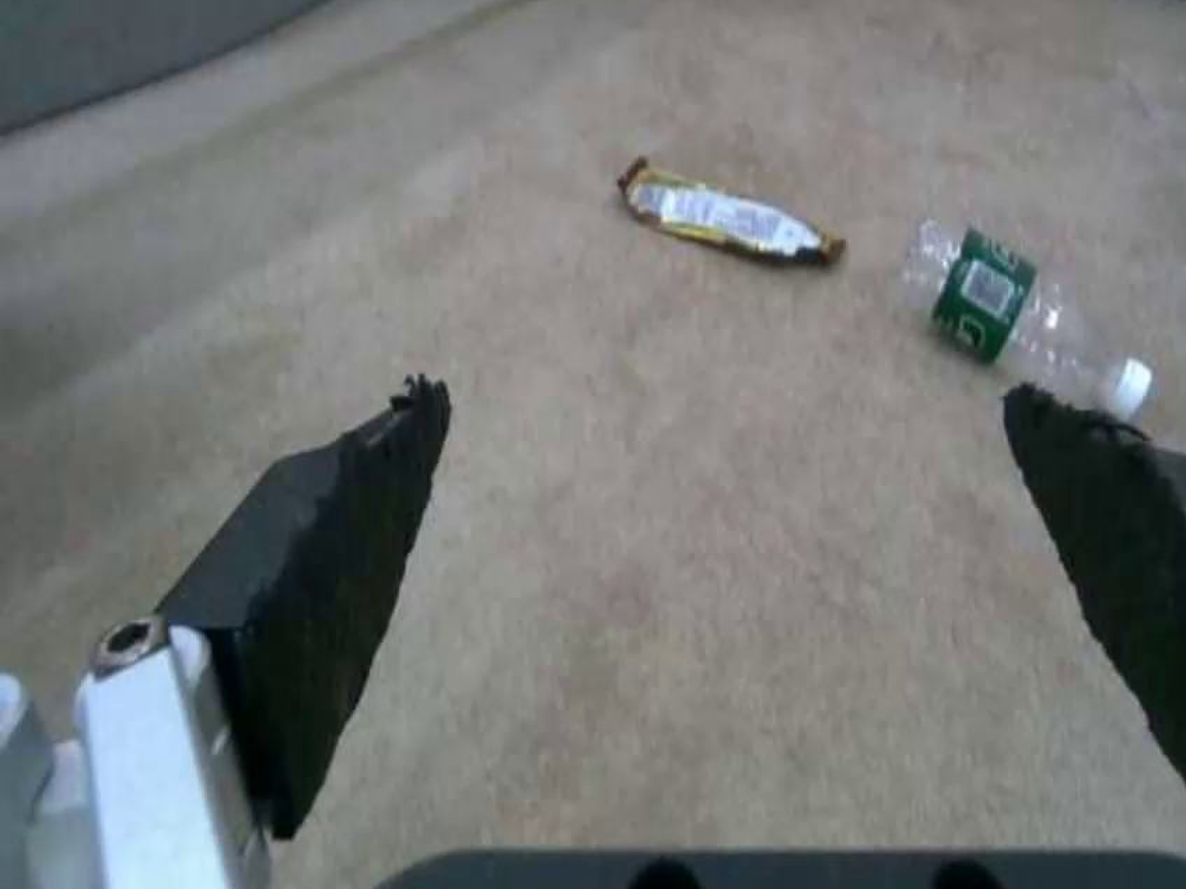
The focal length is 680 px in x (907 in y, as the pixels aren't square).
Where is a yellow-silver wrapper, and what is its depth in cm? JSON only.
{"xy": [698, 213], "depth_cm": 60.7}
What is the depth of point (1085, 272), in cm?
60.0
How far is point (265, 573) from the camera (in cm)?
7.8
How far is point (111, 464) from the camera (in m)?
0.432
